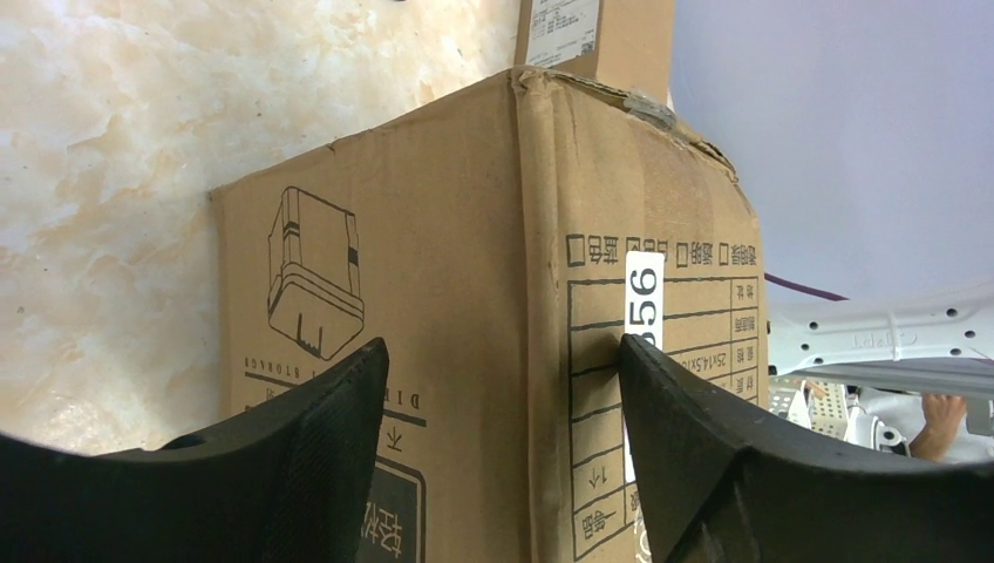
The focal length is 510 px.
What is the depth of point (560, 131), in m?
0.130
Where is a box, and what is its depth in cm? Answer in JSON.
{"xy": [436, 235], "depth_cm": 14.7}
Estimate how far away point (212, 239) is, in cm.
28.7
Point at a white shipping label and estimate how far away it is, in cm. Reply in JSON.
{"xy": [557, 32], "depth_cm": 43.6}
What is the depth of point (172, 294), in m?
0.272
